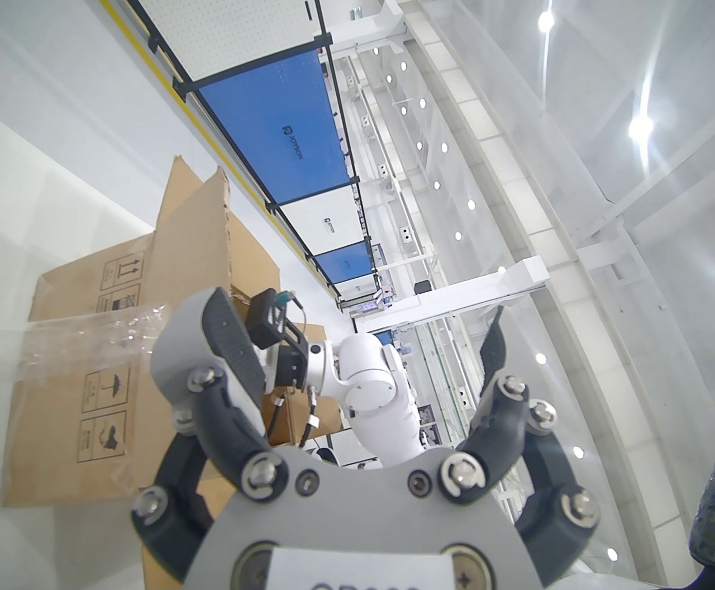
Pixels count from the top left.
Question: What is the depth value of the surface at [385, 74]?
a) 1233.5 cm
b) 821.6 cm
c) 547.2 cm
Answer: b

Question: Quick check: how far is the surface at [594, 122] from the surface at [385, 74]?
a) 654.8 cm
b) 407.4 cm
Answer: a

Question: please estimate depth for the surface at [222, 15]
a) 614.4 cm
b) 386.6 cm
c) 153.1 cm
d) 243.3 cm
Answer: c

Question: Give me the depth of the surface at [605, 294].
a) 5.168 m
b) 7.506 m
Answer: a

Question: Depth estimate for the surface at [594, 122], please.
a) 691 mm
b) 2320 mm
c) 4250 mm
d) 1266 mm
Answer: c

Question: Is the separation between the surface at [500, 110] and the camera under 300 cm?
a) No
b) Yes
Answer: a

